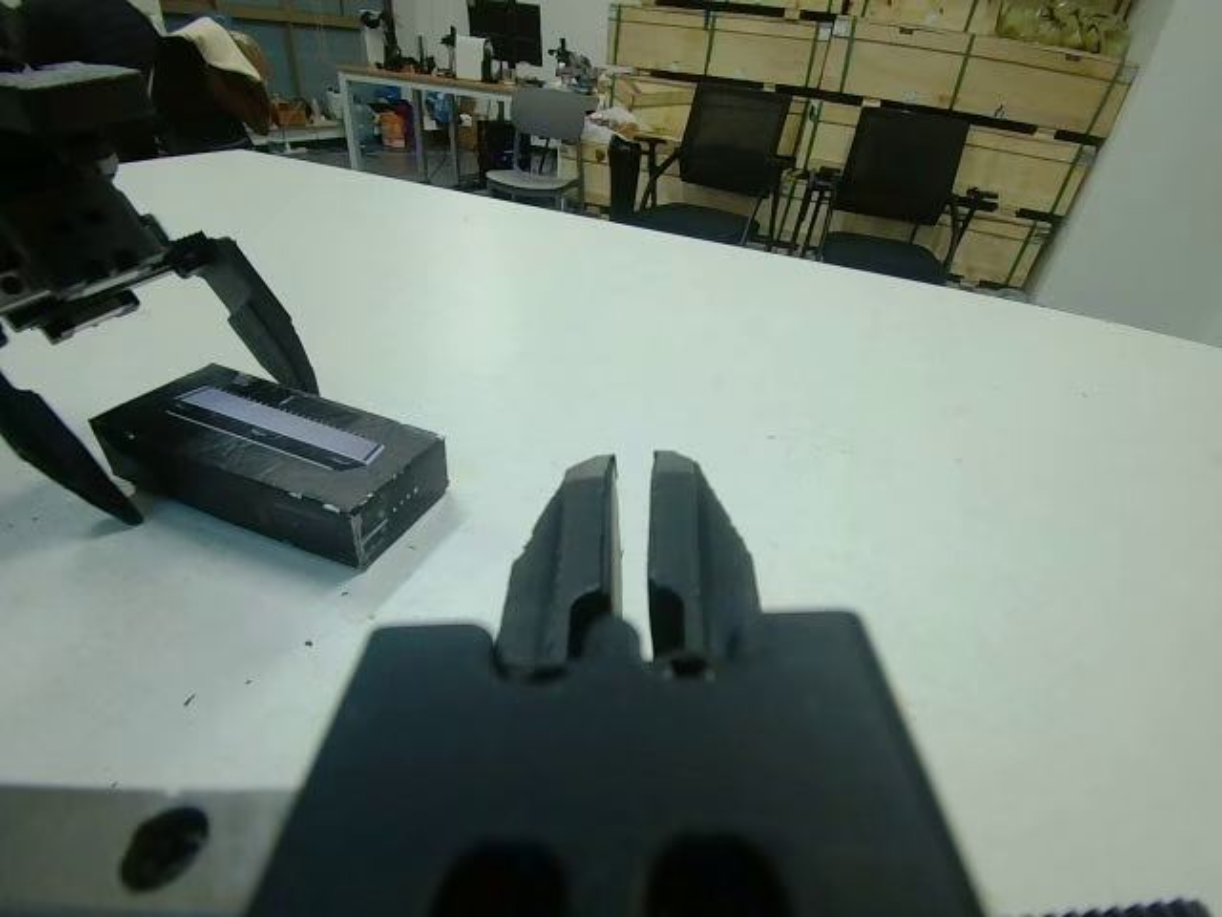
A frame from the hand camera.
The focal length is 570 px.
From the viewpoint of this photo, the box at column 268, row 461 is 20.7 cm away.
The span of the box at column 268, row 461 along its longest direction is 12.7 cm.
